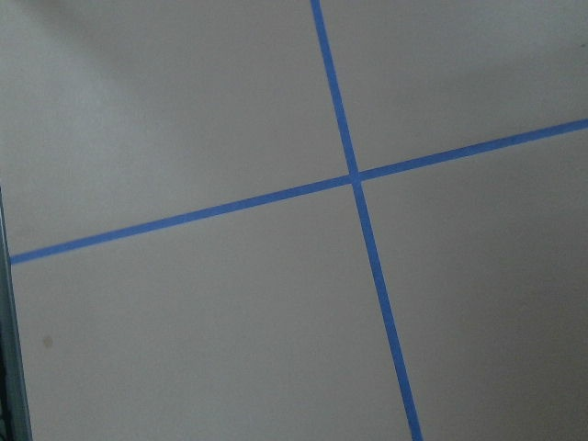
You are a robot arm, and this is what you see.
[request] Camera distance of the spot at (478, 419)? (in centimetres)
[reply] ~41.6 cm
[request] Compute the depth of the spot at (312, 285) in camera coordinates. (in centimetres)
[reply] ~44.8 cm
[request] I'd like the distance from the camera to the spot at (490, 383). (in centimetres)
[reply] ~41.9 cm
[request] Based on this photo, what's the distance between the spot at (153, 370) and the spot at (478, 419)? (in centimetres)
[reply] ~33.5 cm
